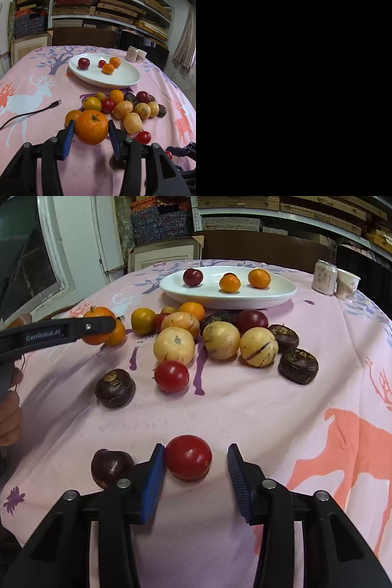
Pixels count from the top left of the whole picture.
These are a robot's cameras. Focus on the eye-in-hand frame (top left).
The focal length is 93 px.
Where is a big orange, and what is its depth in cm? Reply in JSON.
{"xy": [91, 127], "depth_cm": 9.9}
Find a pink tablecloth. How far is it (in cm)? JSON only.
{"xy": [32, 114], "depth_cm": 16.6}
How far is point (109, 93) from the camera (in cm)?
25.0
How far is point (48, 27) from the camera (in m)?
0.838
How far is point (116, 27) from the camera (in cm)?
99.1
